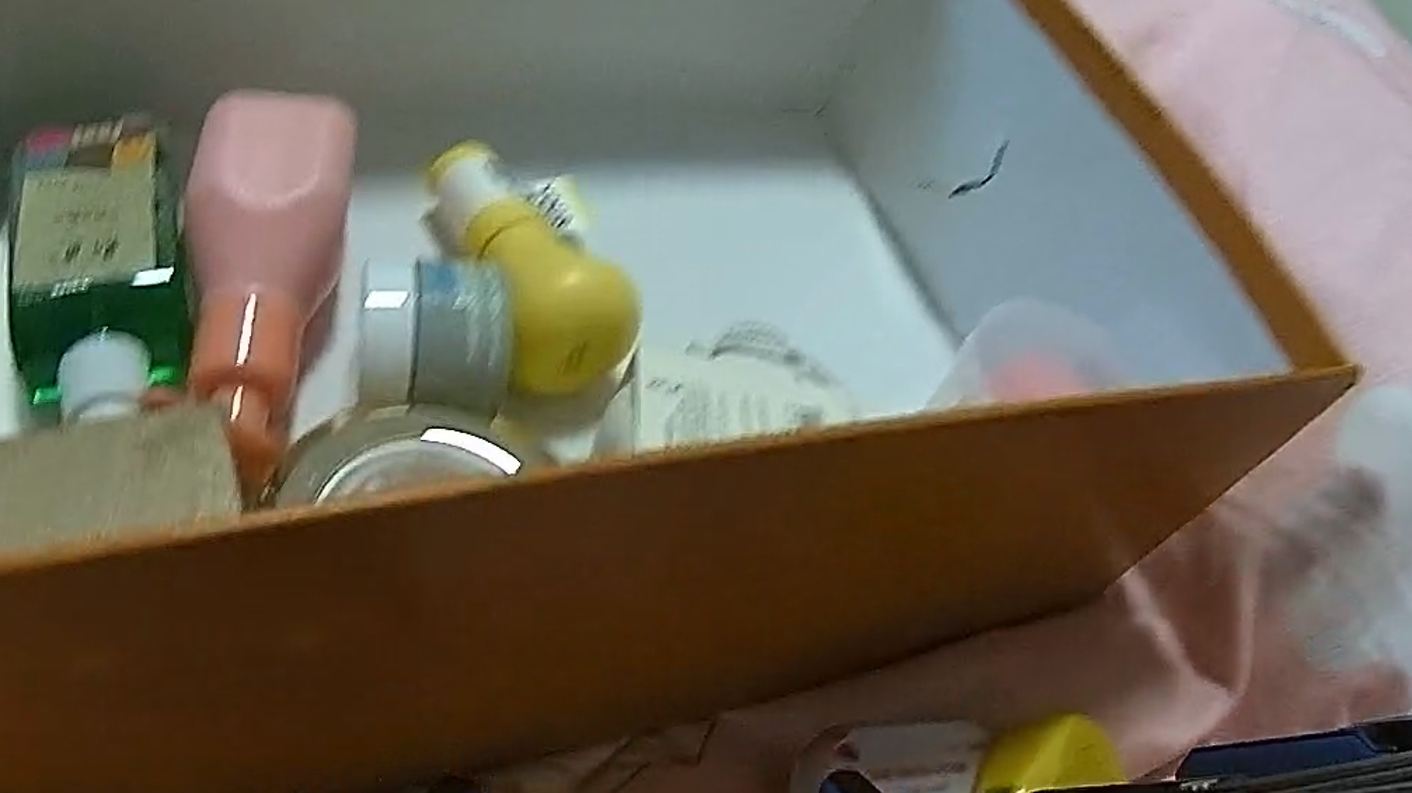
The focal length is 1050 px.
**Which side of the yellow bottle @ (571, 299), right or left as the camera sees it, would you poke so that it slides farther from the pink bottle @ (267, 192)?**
left

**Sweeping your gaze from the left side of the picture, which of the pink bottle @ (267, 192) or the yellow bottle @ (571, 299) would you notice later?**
the yellow bottle

